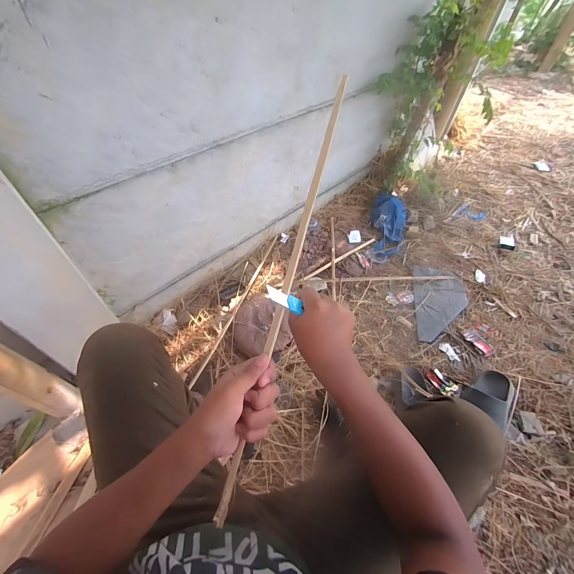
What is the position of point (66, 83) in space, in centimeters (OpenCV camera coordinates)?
(-42.3, -39.0, 52.9)

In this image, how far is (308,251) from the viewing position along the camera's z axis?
1317 mm

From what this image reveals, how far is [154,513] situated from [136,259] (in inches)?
28.66

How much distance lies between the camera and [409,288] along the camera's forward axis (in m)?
1.172

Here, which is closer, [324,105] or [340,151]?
[324,105]

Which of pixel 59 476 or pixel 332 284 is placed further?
pixel 332 284

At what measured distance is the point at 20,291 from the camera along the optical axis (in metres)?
0.602

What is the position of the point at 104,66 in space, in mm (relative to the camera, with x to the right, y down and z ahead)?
(-364, -439, 550)

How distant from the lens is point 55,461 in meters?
0.801

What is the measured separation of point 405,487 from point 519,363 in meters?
0.867

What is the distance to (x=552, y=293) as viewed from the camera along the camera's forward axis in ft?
3.578

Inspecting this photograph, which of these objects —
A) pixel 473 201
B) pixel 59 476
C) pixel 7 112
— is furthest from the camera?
pixel 473 201

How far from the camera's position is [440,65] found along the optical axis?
1.148 metres

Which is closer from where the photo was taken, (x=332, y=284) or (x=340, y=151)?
(x=332, y=284)

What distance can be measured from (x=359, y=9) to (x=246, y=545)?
136.7 cm

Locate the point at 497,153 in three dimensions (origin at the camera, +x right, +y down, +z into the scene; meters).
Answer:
(1.396, -0.883, 1.827)

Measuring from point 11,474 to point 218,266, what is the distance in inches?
33.86

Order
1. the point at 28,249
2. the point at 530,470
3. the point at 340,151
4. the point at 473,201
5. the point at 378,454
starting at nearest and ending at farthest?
the point at 378,454, the point at 28,249, the point at 530,470, the point at 340,151, the point at 473,201

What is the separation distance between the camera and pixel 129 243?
0.817 metres

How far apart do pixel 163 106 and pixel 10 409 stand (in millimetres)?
952

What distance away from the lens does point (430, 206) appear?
1.494 meters

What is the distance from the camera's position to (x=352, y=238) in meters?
1.348

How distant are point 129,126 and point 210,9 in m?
0.324
